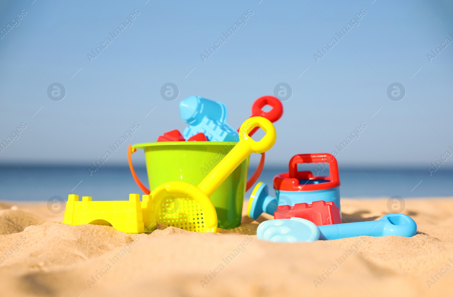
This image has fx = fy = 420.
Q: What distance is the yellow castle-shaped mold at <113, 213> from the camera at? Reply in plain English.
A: Seen from the camera, the yellow castle-shaped mold at <113, 213> lies at a depth of 51.8 cm.
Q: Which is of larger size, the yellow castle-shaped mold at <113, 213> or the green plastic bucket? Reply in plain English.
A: Judging true size, the larger of the yellow castle-shaped mold at <113, 213> and the green plastic bucket is the green plastic bucket.
